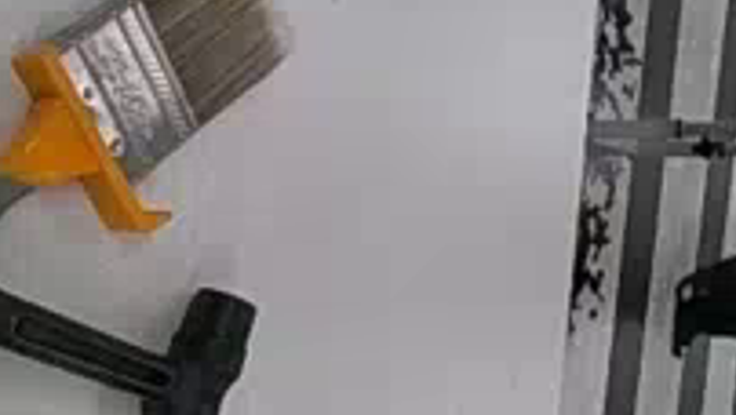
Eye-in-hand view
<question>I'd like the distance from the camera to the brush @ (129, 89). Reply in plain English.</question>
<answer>It's 23.1 centimetres away.</answer>
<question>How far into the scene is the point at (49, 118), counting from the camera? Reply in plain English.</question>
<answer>Depth: 21.3 centimetres.</answer>
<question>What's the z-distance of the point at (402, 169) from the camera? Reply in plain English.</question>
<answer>37.6 centimetres, roughly.</answer>
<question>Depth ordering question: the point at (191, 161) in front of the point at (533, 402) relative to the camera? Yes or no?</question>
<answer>yes</answer>
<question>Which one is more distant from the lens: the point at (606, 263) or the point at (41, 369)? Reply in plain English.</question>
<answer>The point at (606, 263) is the more distant one.</answer>
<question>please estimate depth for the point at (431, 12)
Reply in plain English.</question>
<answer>Close to 38.6 centimetres.</answer>
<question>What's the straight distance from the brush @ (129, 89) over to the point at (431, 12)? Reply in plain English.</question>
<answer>19.1 centimetres or so.</answer>
